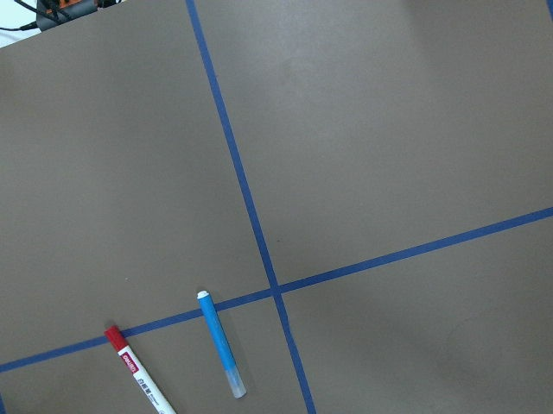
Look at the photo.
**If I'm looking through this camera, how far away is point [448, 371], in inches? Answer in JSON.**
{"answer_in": 18.2}

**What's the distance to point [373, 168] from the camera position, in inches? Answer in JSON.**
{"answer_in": 18.5}

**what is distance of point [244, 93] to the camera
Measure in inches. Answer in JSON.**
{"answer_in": 19.1}

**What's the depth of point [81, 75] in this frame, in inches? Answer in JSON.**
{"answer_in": 19.8}

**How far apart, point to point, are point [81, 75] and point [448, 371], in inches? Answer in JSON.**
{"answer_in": 22.6}

